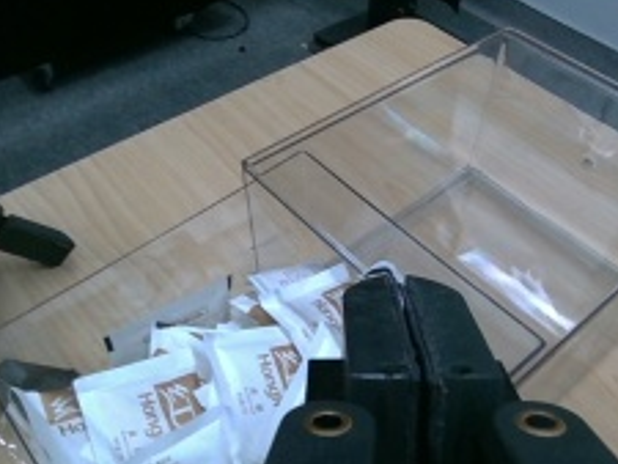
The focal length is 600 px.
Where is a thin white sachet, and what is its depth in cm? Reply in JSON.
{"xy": [141, 399], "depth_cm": 24.8}
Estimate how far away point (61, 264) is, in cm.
37.5
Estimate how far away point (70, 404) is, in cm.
25.3
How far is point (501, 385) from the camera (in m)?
0.079
